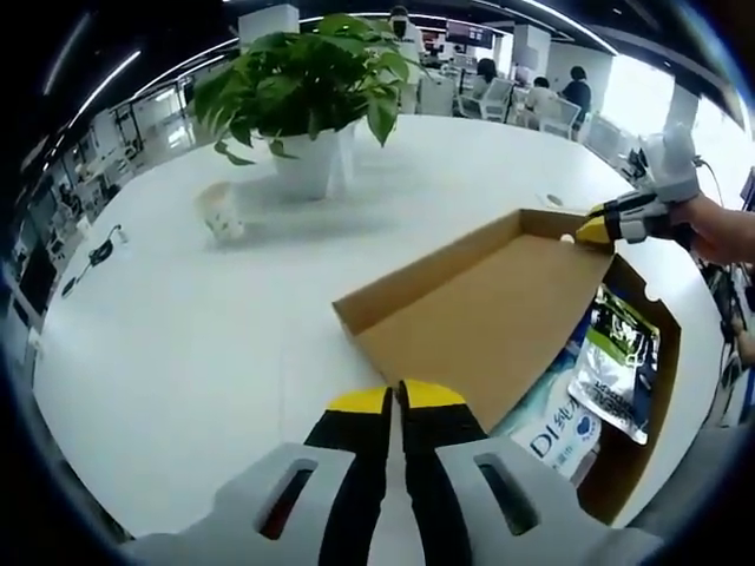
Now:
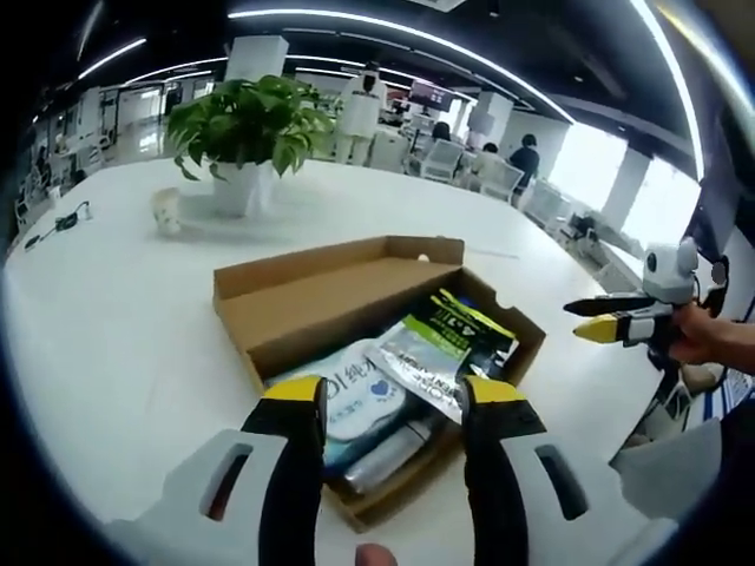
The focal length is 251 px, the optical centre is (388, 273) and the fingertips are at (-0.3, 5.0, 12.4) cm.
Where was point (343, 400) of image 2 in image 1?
[555, 450]
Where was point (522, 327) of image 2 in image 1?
[663, 321]
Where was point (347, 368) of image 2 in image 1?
[555, 415]
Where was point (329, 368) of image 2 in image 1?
[539, 419]
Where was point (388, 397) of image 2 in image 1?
[590, 434]
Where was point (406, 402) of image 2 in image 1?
[601, 433]
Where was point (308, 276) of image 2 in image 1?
[448, 280]
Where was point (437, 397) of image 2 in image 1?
[623, 420]
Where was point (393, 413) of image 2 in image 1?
[593, 448]
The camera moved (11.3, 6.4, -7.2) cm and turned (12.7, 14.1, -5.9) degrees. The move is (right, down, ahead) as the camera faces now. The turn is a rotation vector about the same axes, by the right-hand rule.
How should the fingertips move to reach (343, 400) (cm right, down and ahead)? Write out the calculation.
Same point in image 1: (555, 450)
Lens distortion: too large to triangulate
Depth by eye ≈ 17.8 cm
Right of the camera ≈ -3.5 cm
Down from the camera ≈ 10.0 cm
From the fingertips = (right, down, depth) - fingertips = (-3.5, 10.0, 17.8) - (-0.3, 5.0, 12.4) = (-3.2, 5.0, 5.4) cm
Between the fingers? no
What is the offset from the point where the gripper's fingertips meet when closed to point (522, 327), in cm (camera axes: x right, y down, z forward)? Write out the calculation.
Same point in image 1: (663, 321)
Lens distortion: too large to triangulate
Depth by eye ≈ 28.5 cm
Right of the camera ≈ 17.2 cm
Down from the camera ≈ 6.9 cm
From the fingertips = (right, down, depth) - fingertips = (17.2, 6.9, 28.5) - (-0.3, 5.0, 12.4) = (17.5, 1.9, 16.1) cm
Between the fingers? no
